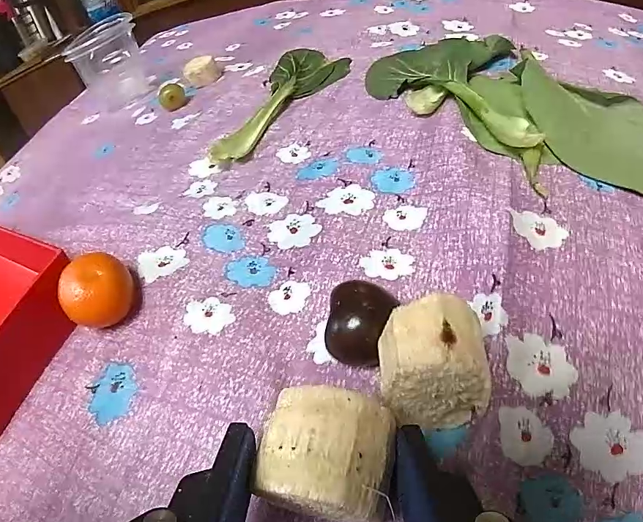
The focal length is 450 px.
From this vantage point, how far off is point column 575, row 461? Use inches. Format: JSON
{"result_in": 4.2}
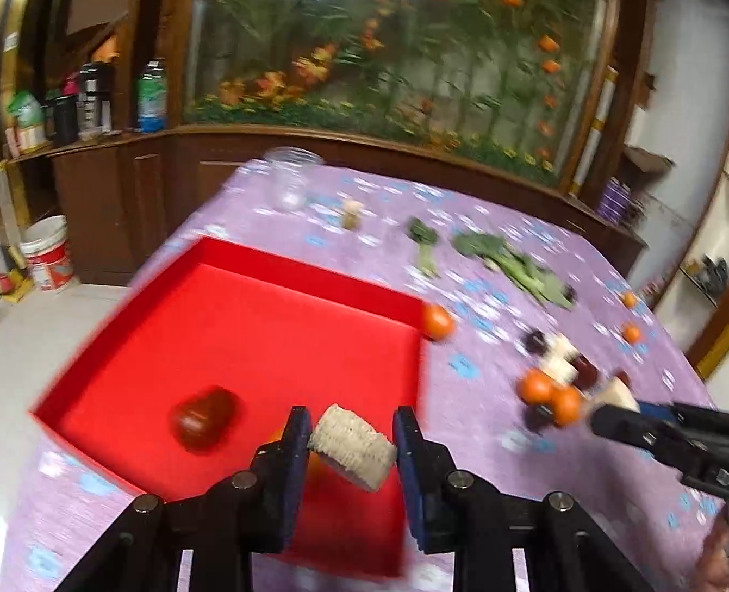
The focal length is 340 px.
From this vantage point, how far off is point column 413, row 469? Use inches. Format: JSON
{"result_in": 3.2}
